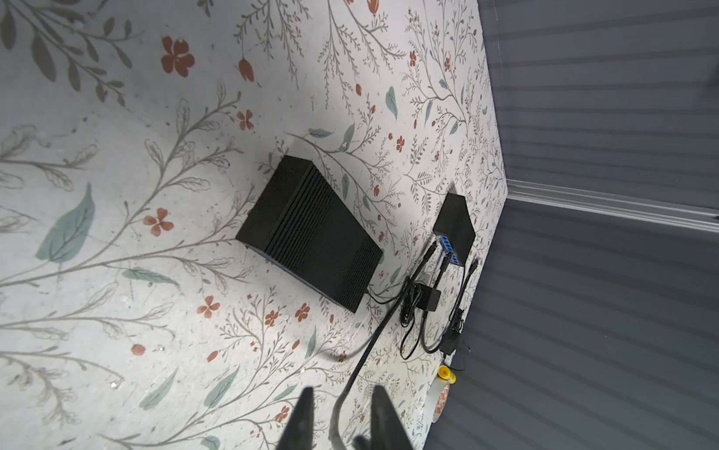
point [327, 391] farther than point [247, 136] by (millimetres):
143
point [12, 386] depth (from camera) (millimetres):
118
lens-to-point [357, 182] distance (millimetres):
289
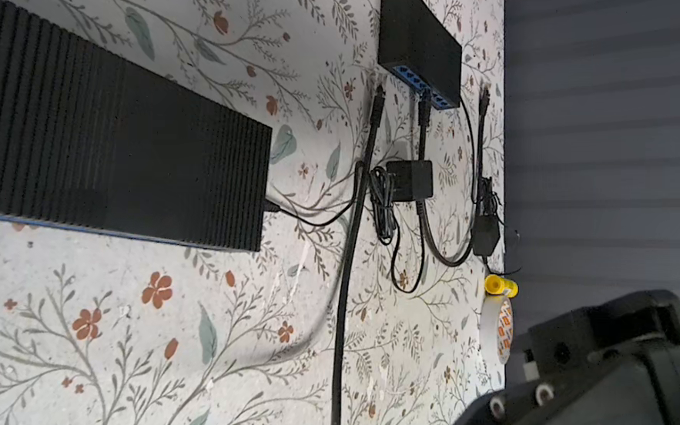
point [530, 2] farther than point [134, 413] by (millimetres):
581
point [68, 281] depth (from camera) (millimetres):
230
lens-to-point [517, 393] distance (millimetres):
163
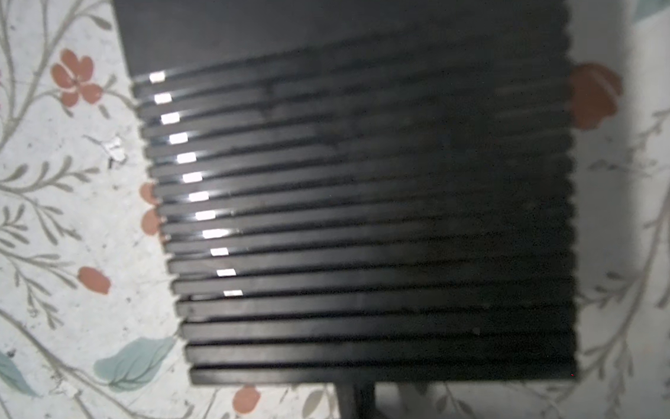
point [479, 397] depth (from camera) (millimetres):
91
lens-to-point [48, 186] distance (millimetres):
106
